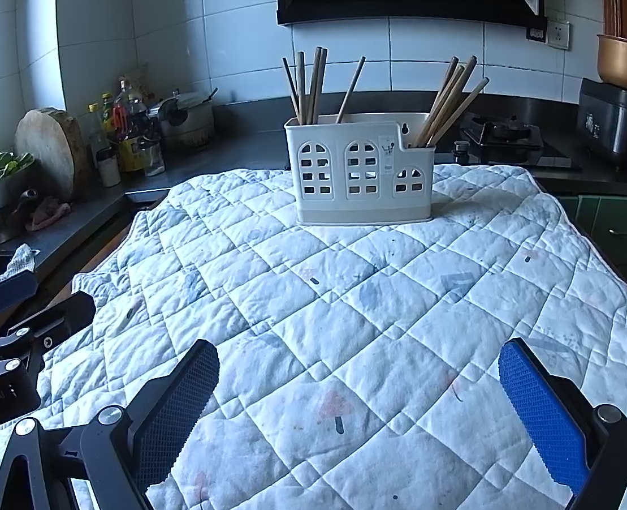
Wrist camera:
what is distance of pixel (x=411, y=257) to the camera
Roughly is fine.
40cm
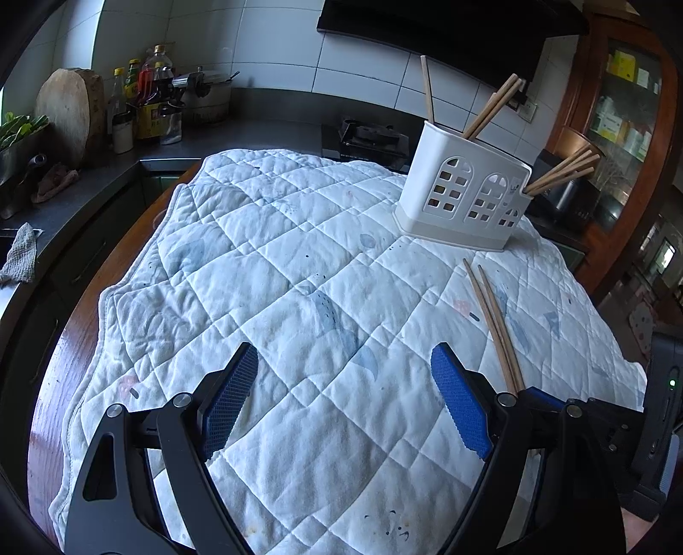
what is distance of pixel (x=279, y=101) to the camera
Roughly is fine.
80cm
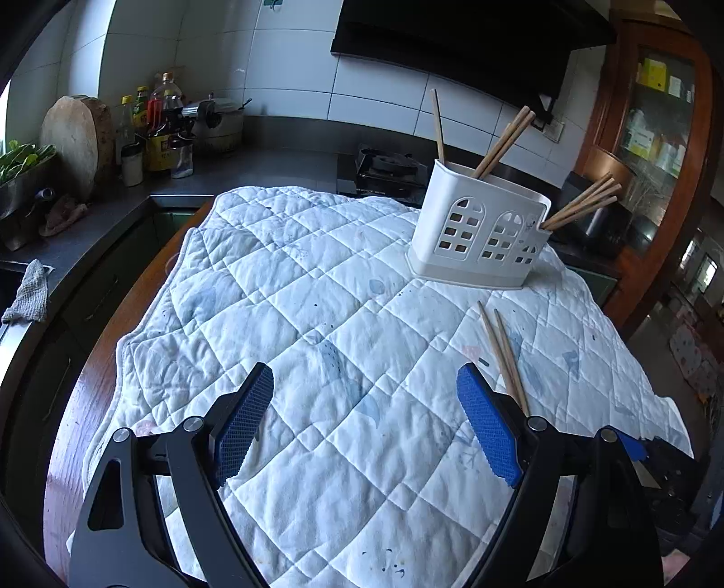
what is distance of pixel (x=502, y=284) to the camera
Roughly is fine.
37cm
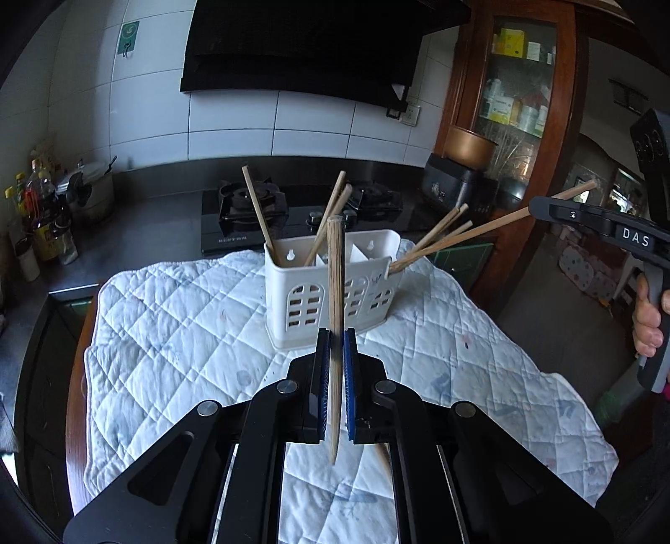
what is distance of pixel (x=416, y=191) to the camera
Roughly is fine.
121cm
